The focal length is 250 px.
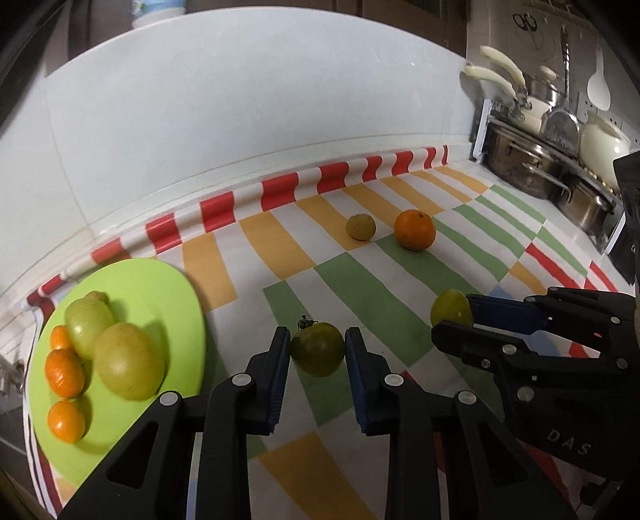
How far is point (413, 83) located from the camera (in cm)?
28.3

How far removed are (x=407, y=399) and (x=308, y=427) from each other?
82 mm

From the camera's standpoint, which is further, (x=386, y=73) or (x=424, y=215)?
(x=386, y=73)

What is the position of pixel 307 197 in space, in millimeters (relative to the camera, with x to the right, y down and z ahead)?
(-13, -94, 300)

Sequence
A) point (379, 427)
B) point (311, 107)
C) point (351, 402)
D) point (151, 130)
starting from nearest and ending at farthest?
point (379, 427)
point (351, 402)
point (151, 130)
point (311, 107)

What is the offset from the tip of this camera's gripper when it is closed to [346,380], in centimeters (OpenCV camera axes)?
(1.9, 3.4, 1.3)

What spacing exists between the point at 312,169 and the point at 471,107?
0.45 metres

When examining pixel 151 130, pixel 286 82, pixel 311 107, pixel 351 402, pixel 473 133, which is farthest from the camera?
pixel 473 133

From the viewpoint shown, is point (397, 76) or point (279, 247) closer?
point (279, 247)

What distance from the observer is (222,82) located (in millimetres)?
178

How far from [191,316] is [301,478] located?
5.06 inches

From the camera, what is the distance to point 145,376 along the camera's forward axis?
0.11 meters

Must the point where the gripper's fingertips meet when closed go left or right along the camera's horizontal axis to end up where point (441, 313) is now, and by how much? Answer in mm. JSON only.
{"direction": "right", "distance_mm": 70}

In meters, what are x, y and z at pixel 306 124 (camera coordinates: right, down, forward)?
(-0.013, -0.179, 0.259)

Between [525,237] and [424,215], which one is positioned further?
[525,237]

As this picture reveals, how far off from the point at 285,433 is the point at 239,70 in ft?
1.01

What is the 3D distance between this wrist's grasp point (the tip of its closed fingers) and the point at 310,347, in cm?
1.7

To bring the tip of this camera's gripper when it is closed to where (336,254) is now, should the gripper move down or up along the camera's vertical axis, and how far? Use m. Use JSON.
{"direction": "up", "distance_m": 0.051}

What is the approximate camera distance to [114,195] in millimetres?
184

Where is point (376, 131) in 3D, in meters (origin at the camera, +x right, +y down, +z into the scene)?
(0.089, -0.210, 0.317)

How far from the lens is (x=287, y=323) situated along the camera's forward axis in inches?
6.86

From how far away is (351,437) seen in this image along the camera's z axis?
11.7 centimetres

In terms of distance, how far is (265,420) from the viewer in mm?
64

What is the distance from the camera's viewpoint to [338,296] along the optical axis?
0.628 ft

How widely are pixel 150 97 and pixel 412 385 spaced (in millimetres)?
289

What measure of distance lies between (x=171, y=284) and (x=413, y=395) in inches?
7.46

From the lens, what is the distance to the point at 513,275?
20.3 centimetres
